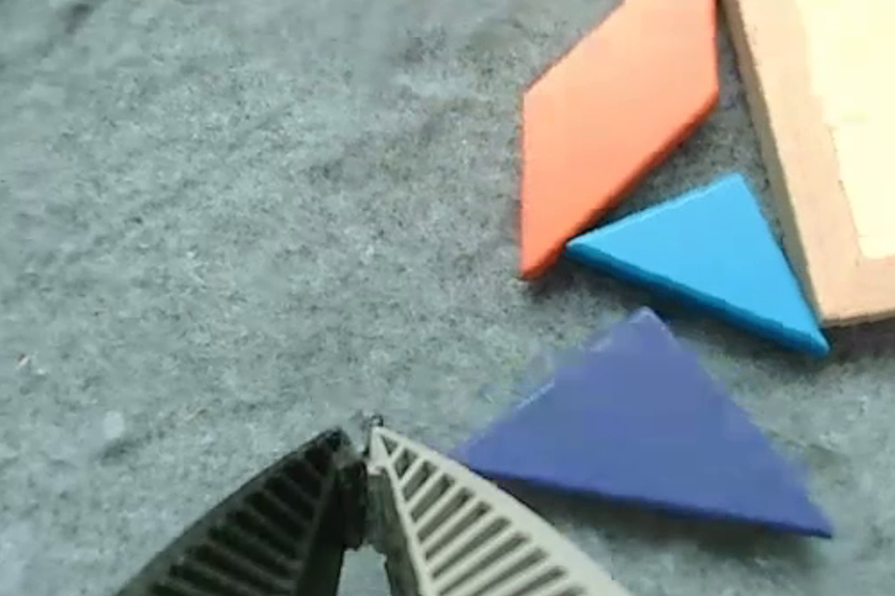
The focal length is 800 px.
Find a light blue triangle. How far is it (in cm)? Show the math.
Location: (705, 261)
Edge pixels: (692, 308), (744, 179)
Size in the image = √((744 − 692)² + (308 − 179)²) = 139 px
True size ≈ 2.5 cm
Distance from the camera = focal length × true size / size in the image = 800 × 2.5 / 139 = 14.4 cm
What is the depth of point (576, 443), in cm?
14.0
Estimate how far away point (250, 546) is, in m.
0.10
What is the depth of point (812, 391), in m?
0.14
